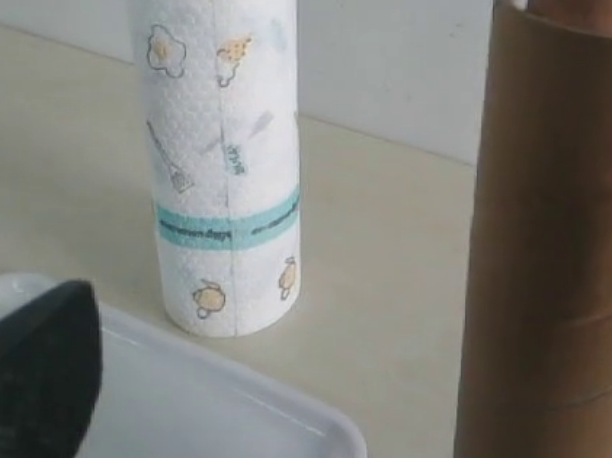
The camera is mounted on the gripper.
[request] If the end effector should aim straight at the tray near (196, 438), what in-plane move is needed?
[1] left: 0.096 m / up: 0.184 m
[2] right: 0.096 m / down: 0.184 m
[3] left: 0.096 m / down: 0.184 m
[4] right: 0.096 m / up: 0.184 m
[reply] [3] left: 0.096 m / down: 0.184 m
[request] How much does the wrist need to advance for the fingertips to be even with the tray?
[1] 0.114 m
[2] 0.177 m
[reply] [2] 0.177 m
